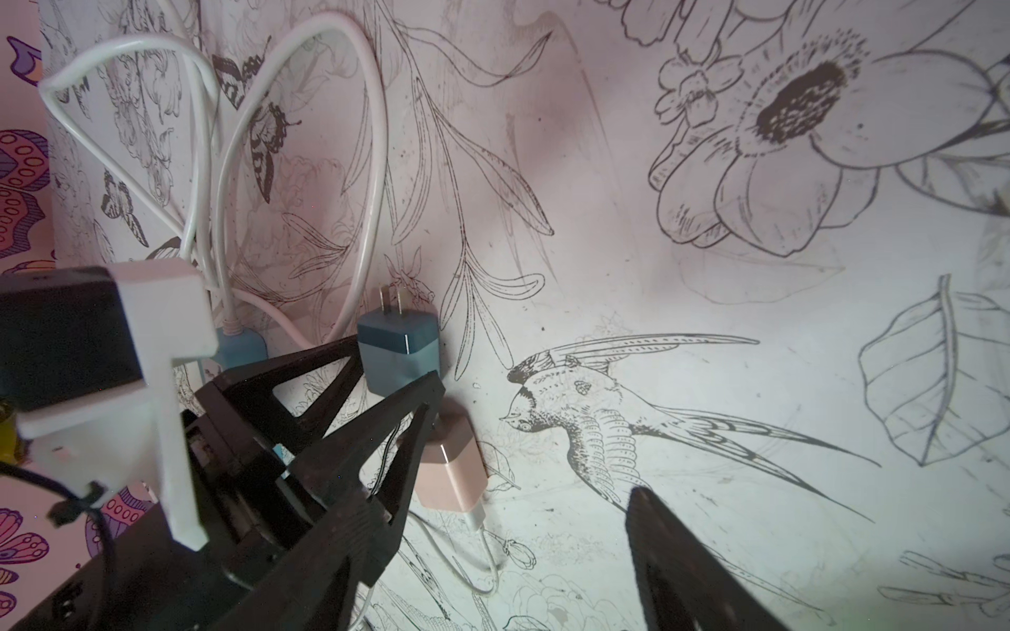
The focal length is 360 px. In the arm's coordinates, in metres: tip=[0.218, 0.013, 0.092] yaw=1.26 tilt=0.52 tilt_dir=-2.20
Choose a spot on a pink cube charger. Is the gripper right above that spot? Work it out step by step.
Pink cube charger: pixel (447, 469)
Where the gripper would land: (587, 372)
Offset right in the image ≈ -0.066 m
Offset up in the image ≈ -0.060 m
Image right, in the arm's axes = (cos(yaw), sin(yaw)) = (cos(1.26), sin(1.26)) = (0.306, 0.952)
Image up, in the arm's axes = (-sin(yaw), cos(yaw)) = (-0.952, 0.306)
Move = offset right × image right + offset up × image up = -0.066 × (0.306, 0.952) + (-0.060) × (-0.952, 0.306) = (0.037, -0.081) m
Target = tip + move = (0.218, 0.013) + (0.037, -0.081) = (0.255, -0.068) m
Distance to move = √(0.037² + (-0.081)²) = 0.089 m
Lined up (within 0.02 m)? 0.089 ≥ 0.02, so no
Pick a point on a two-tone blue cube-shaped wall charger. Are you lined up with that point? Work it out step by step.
Two-tone blue cube-shaped wall charger: pixel (397, 350)
Where the gripper would land: (587, 372)
Offset right in the image ≈ -0.093 m
Offset up in the image ≈ 0.002 m
Image right, in the arm's axes = (cos(yaw), sin(yaw)) = (cos(1.26), sin(1.26)) = (0.306, 0.952)
Image up, in the arm's axes = (-sin(yaw), cos(yaw)) = (-0.952, 0.306)
Move = offset right × image right + offset up × image up = -0.093 × (0.306, 0.952) + 0.002 × (-0.952, 0.306) = (-0.030, -0.088) m
Target = tip + move = (0.218, 0.013) + (-0.030, -0.088) = (0.188, -0.075) m
Distance to move = √((-0.030)² + (-0.088)²) = 0.093 m
Lined up (within 0.02 m)? 0.093 ≥ 0.02, so no
